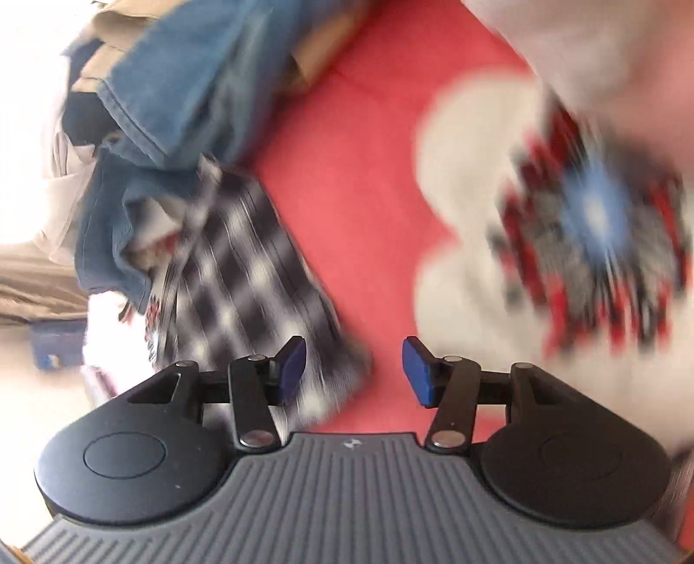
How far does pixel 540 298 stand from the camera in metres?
0.131

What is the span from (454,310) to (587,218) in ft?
0.264

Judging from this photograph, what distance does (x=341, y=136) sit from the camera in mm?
190

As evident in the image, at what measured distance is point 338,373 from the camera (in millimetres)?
179

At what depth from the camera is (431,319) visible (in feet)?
0.524

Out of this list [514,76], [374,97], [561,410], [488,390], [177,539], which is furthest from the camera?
[374,97]

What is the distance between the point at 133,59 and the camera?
161mm

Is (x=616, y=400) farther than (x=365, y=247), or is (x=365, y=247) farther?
(x=365, y=247)

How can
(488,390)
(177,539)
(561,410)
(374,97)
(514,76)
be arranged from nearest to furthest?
(177,539) < (561,410) < (488,390) < (514,76) < (374,97)

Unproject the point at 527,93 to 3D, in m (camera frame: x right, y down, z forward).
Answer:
(0.088, -0.101, 0.124)

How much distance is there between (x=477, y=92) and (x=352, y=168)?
8.8cm

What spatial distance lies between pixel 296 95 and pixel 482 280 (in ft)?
0.628

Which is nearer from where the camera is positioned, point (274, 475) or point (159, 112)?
point (274, 475)

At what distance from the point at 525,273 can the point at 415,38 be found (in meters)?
0.159

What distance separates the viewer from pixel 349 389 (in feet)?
0.577

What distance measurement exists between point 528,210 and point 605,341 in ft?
0.235

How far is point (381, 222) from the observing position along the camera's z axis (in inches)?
6.90

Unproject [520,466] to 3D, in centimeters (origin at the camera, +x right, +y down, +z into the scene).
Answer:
(3.1, 3.3, 4.9)

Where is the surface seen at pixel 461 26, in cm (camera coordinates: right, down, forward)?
(6.6, -16.3, 13.9)

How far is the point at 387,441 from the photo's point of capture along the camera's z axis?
0.060 meters

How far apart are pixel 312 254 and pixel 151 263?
279 millimetres

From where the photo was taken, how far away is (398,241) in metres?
0.170
